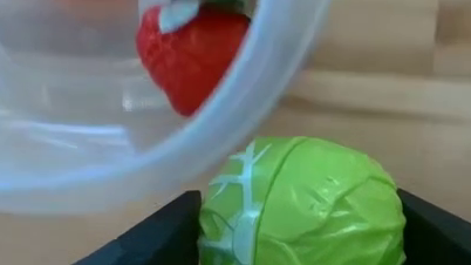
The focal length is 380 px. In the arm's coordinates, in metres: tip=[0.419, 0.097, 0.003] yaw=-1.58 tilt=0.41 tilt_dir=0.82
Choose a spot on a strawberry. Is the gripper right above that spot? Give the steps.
Strawberry: pixel (189, 54)
Going straight down, the gripper lands at: (299, 208)
Error right in the image ≈ -0.031 m
Error up in the image ≈ 0.044 m
Image right, in the arm's axes = (cos(yaw), sin(yaw)) = (cos(-1.58), sin(-1.58)) = (-0.009, -1.000)
Image up, in the arm's axes = (-sin(yaw), cos(yaw)) = (1.000, -0.009)
Move = error right × image right + error up × image up = -0.031 × (-0.009, -1.000) + 0.044 × (1.000, -0.009) = (0.044, 0.031) m
New position = tip + move = (0.419, 0.097) + (0.044, 0.031) = (0.463, 0.128) m
Length of the move = √(0.044² + 0.031²) = 0.054 m
Lined up (within 0.02 m)? 0.054 ≥ 0.02, so no
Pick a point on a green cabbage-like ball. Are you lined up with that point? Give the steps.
Green cabbage-like ball: pixel (300, 244)
Going straight down, the gripper lands at: (299, 208)
Error right in the image ≈ 0.007 m
Error up in the image ≈ 0.001 m
Image right, in the arm's axes = (cos(yaw), sin(yaw)) = (cos(-1.58), sin(-1.58)) = (-0.009, -1.000)
Image up, in the arm's axes = (-sin(yaw), cos(yaw)) = (1.000, -0.009)
Move = error right × image right + error up × image up = 0.007 × (-0.009, -1.000) + 0.001 × (1.000, -0.009) = (0.001, -0.007) m
New position = tip + move = (0.419, 0.097) + (0.001, -0.007) = (0.420, 0.090) m
Length of the move = √(0.001² + (-0.007)²) = 0.007 m
Lined up (within 0.02 m)? 0.007 < 0.02, so yes
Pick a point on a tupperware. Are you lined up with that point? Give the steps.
Tupperware: pixel (33, 127)
Going straight down, the gripper lands at: (299, 208)
Error right in the image ≈ -0.103 m
Error up in the image ≈ 0.022 m
Image right, in the arm's axes = (cos(yaw), sin(yaw)) = (cos(-1.58), sin(-1.58)) = (-0.009, -1.000)
Image up, in the arm's axes = (-sin(yaw), cos(yaw)) = (1.000, -0.009)
Move = error right × image right + error up × image up = -0.103 × (-0.009, -1.000) + 0.022 × (1.000, -0.009) = (0.023, 0.103) m
New position = tip + move = (0.419, 0.097) + (0.023, 0.103) = (0.442, 0.200) m
Length of the move = √(0.023² + 0.103²) = 0.106 m
Lined up (within 0.02 m)? 0.106 ≥ 0.02, so no
